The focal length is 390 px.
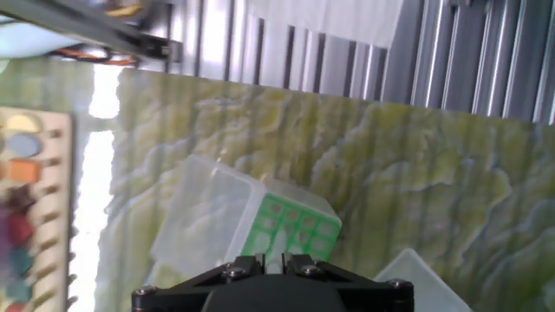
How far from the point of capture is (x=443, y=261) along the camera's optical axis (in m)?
0.523

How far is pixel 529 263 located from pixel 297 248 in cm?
34.1

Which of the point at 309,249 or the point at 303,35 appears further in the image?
the point at 303,35

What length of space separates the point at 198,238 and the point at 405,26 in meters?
0.389

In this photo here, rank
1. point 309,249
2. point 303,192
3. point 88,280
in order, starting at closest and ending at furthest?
1. point 309,249
2. point 303,192
3. point 88,280

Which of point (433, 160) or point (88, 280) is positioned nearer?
point (433, 160)

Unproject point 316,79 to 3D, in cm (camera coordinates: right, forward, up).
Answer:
(4.7, 50.9, 9.5)

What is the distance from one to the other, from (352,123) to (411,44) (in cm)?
12.4

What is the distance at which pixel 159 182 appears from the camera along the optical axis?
1.737ft

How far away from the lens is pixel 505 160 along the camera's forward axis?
1.660ft

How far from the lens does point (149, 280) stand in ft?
1.786

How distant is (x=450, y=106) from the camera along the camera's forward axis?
0.505 metres

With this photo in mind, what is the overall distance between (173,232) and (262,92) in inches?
8.88

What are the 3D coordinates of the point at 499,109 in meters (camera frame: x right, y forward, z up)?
(0.279, 0.502, 0.054)

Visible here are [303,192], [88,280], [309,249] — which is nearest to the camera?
[309,249]

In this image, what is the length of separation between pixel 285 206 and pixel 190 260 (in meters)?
0.216

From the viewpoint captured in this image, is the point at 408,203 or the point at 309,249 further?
the point at 408,203

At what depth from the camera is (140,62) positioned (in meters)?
0.516

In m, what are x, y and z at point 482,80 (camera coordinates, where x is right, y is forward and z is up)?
(0.257, 0.500, 0.092)

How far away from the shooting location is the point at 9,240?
525 mm

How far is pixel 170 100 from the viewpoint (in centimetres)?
51.7

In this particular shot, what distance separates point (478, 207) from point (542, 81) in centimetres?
17.9

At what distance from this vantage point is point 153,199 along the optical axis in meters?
0.532
